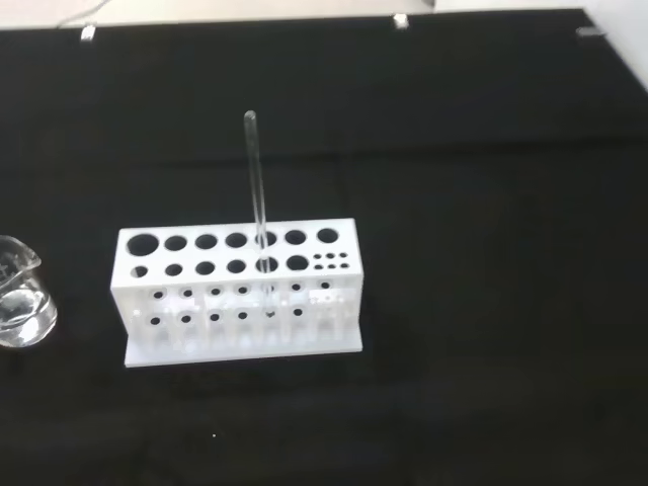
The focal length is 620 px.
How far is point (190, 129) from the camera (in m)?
0.834
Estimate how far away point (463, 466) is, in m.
0.547
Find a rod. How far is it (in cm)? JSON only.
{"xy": [255, 192], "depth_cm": 52.2}
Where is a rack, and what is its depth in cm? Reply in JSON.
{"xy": [234, 295], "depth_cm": 58.7}
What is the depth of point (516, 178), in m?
0.791
